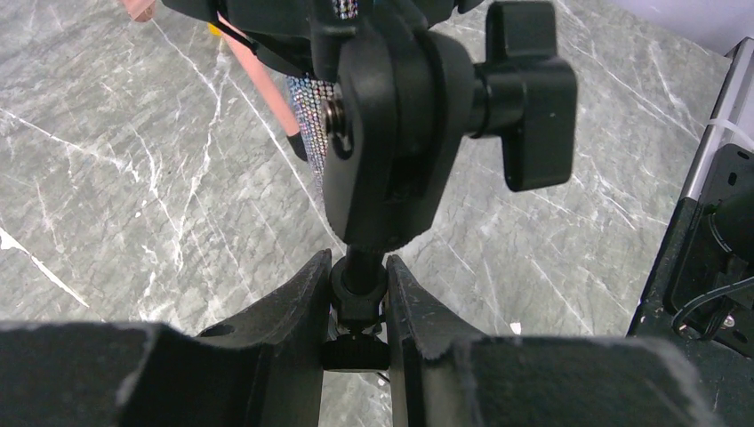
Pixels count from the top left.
From where this photo was taken, how far away is the desk stand at x=392, y=151, in inches? Number only.
2.7

How far does the desk stand at x=392, y=151 sit to either side of the jaws, in inches?
0.4 to the right

